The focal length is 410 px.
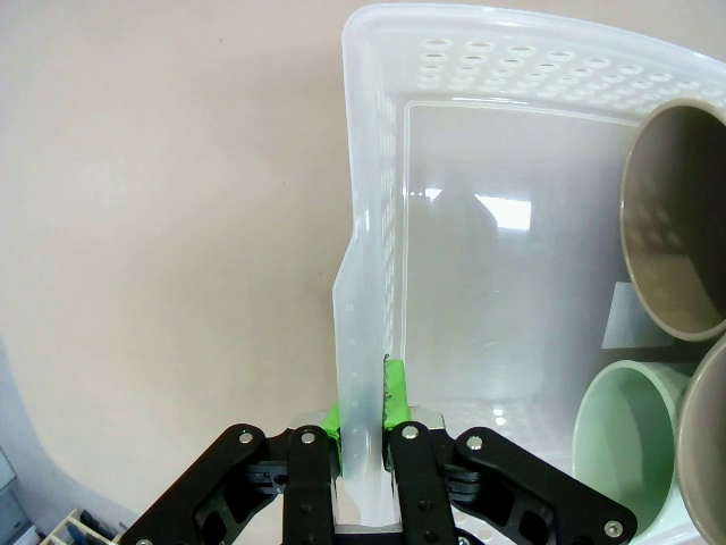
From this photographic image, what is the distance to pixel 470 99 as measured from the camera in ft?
0.591

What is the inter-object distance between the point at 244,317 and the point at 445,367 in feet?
0.413

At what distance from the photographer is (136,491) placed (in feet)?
1.158

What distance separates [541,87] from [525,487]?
0.163 metres

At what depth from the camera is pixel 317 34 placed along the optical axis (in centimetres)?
18.6

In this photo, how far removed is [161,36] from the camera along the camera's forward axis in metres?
0.203

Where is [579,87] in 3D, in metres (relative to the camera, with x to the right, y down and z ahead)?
(0.096, -0.085, 0.152)

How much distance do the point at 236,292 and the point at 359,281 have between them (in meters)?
0.151

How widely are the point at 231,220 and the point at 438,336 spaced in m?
0.136

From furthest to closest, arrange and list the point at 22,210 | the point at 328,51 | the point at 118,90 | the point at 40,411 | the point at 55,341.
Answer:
1. the point at 40,411
2. the point at 55,341
3. the point at 22,210
4. the point at 118,90
5. the point at 328,51

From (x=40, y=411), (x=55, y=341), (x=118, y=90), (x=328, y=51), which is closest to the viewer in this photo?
(x=328, y=51)

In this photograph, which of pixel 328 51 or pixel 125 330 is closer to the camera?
pixel 328 51

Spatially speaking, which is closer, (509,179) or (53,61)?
(509,179)

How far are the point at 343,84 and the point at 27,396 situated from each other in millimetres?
493

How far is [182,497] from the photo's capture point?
0.079 m

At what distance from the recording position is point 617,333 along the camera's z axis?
204 millimetres

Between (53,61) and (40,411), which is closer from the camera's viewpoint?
(53,61)

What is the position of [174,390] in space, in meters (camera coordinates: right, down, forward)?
(-0.144, 0.085, 0.285)

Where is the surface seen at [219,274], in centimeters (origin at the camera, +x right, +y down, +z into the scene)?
(-8.8, -0.3, 24.3)

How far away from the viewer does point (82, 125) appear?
9.20 inches

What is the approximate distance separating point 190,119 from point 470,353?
0.701 ft

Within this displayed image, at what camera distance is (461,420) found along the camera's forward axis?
24.1cm

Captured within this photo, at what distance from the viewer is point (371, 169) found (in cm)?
11.8
